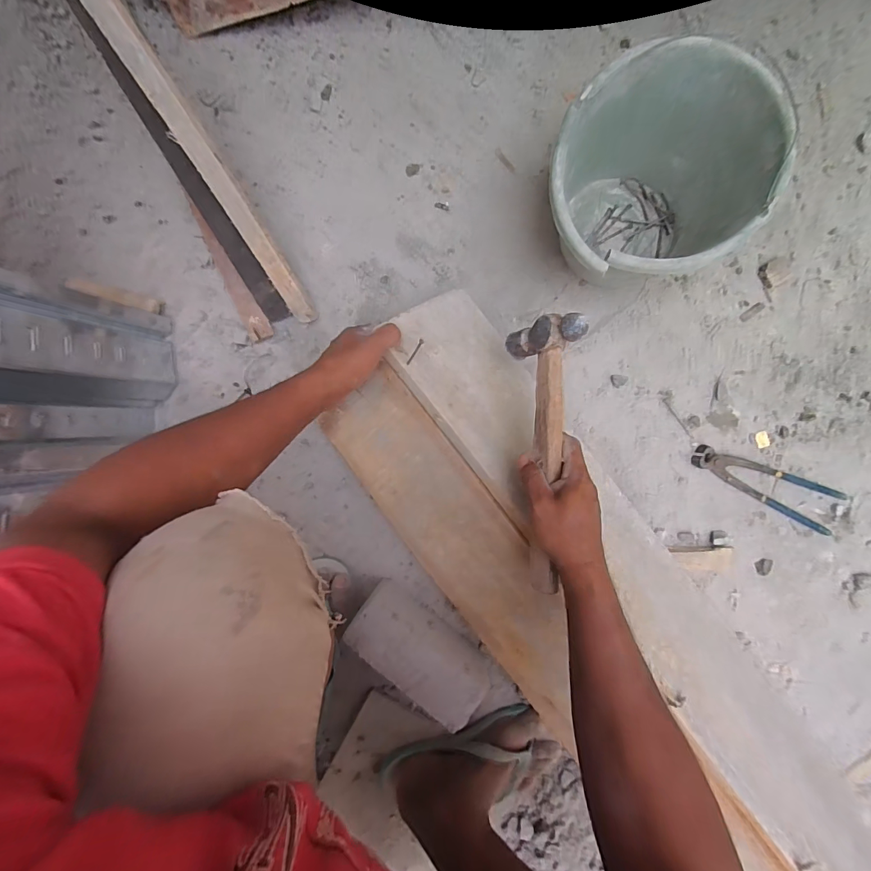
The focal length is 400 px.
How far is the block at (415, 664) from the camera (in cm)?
57.3
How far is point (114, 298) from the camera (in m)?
0.592
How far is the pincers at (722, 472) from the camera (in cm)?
58.3
